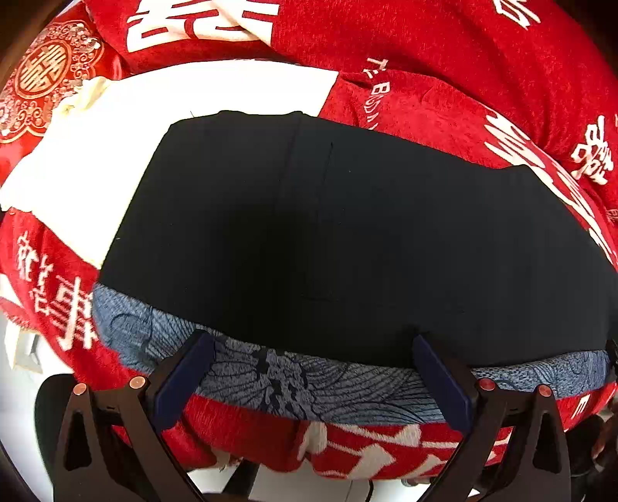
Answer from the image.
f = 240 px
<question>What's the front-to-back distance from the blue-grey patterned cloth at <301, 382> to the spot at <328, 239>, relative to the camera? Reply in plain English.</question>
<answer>The difference in camera distance, the spot at <328, 239> minus the blue-grey patterned cloth at <301, 382>, is 2.4 cm.</answer>
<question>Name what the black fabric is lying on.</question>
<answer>Red fabric with pale characters</answer>
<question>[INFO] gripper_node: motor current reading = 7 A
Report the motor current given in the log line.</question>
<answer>The motor current in the log line is 7 A.</answer>
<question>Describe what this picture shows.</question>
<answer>Two dark gripper jaws reach towards a piece of black fabric with a blue-grey patterned band, which lies on red fabric printed with pale characters next to a plain white piece.</answer>
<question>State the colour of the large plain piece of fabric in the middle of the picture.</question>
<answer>The large plain piece of fabric in the middle is black.</answer>
